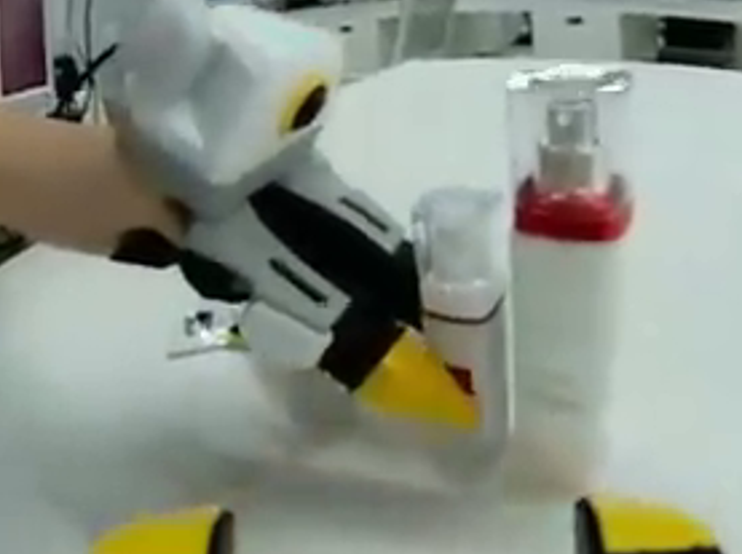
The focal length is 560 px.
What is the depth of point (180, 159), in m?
0.18
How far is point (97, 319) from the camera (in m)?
0.39
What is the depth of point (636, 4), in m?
2.25
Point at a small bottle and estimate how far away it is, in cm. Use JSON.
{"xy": [574, 210], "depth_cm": 16.6}
